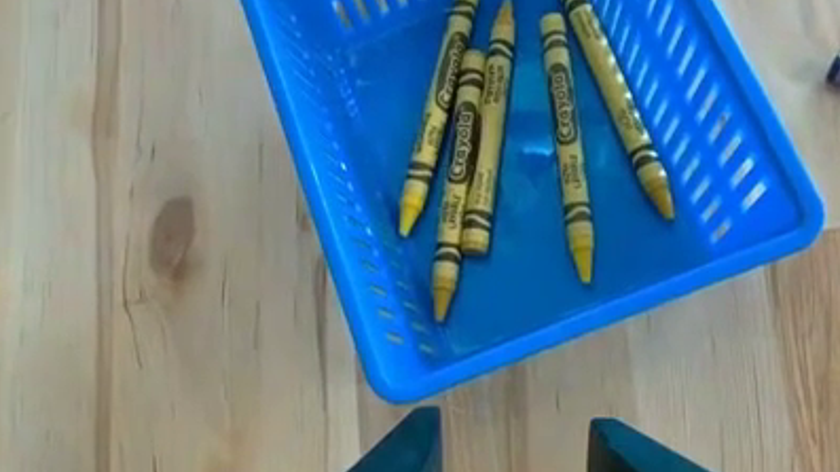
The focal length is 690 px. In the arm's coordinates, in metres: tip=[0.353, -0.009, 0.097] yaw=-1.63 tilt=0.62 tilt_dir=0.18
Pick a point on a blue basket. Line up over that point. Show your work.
Blue basket: at (741, 210)
Spot straight below the gripper: (559, 466)
Offset right in the picture ≈ 0.052 m
Offset up in the picture ≈ 0.066 m
Picture right, in the arm's axes = (cos(yaw), sin(yaw)) = (cos(-1.63), sin(-1.63)) = (-0.059, -0.998)
Picture up, in the arm's axes = (-sin(yaw), cos(yaw)) = (0.998, -0.059)
Move = offset right × picture right + offset up × picture up = 0.052 × (-0.059, -0.998) + 0.066 × (0.998, -0.059) = (0.063, -0.056) m
Goal = tip + move = (0.353, -0.009) + (0.063, -0.056) = (0.416, -0.065) m
Length of the move = √(0.063² + (-0.056)²) = 0.084 m
Lined up already (within 0.02 m)? 0.084 ≥ 0.02, so no
